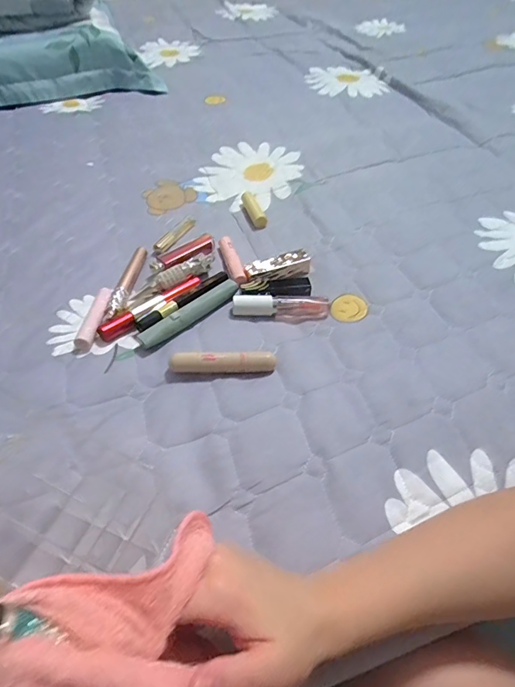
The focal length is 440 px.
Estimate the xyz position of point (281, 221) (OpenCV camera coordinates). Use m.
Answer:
(0.034, -0.171, 0.617)

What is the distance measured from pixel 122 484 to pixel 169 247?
1.041 ft

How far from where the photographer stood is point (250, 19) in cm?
127.5

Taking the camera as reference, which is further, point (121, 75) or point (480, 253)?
point (121, 75)

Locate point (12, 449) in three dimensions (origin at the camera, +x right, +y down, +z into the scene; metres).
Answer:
(-0.211, 0.091, 0.379)

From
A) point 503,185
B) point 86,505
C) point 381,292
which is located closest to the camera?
point 86,505

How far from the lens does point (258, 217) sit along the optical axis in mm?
598

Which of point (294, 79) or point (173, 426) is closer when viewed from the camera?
point (173, 426)

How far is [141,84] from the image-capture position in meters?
0.905

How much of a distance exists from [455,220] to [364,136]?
0.978ft

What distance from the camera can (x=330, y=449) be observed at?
378 millimetres

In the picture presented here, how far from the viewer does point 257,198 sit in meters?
0.652

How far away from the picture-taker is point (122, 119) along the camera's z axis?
845mm

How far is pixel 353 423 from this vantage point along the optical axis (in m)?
0.398

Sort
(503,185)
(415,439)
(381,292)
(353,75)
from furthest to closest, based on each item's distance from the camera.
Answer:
(353,75), (503,185), (381,292), (415,439)

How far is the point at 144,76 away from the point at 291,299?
0.694m

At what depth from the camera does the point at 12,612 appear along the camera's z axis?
175mm

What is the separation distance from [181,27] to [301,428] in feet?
4.220

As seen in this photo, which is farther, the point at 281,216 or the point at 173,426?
the point at 281,216

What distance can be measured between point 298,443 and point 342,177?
18.72 inches

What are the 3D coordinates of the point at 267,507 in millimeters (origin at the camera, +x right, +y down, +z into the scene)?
(8, 130, 349)

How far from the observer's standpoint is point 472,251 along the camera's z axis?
1.851ft

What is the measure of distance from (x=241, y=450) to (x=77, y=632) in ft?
0.689
